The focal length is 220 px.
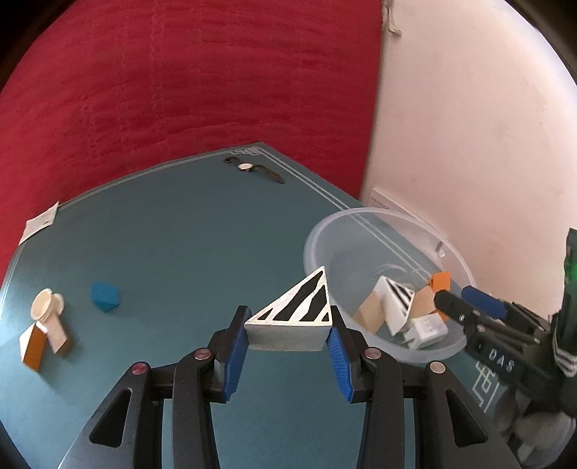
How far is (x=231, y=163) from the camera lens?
0.482 meters

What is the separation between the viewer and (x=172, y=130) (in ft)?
1.514

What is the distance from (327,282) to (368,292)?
0.049 metres

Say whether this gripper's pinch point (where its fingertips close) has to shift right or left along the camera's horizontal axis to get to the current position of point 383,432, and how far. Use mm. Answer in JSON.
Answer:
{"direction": "right", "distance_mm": 24}

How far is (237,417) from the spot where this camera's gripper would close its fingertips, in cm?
10.4

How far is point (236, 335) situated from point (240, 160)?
465 millimetres

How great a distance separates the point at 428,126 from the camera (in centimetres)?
58.8

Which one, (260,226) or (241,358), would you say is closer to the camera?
(241,358)

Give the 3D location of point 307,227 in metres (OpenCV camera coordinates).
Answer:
(0.024, -0.039, 0.322)

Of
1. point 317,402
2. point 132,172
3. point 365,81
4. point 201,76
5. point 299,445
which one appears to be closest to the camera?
point 299,445

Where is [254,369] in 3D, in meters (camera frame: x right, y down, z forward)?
(-0.031, 0.099, 0.173)

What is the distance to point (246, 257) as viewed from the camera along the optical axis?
271mm

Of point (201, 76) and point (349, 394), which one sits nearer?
point (349, 394)

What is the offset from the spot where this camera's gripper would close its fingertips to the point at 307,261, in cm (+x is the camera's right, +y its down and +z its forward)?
(1.8, -2.7, 9.3)

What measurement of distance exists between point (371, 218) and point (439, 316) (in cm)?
17.1

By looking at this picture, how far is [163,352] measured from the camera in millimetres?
171

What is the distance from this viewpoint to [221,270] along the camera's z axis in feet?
0.825

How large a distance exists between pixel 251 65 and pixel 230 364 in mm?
673

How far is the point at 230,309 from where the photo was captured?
0.706ft

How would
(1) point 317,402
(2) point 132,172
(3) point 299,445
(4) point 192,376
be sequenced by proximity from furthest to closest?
(2) point 132,172
(1) point 317,402
(3) point 299,445
(4) point 192,376

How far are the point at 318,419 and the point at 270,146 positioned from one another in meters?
0.635

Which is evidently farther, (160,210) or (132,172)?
(132,172)

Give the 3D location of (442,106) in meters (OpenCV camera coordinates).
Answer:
(0.520, -0.505, 0.500)

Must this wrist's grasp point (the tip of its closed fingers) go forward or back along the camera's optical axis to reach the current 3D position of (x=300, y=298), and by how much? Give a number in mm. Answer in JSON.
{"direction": "back", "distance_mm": 21}

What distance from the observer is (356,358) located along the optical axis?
0.073 meters

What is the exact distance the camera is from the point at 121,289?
21.2 centimetres

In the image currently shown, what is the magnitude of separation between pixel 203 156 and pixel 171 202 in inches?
9.46
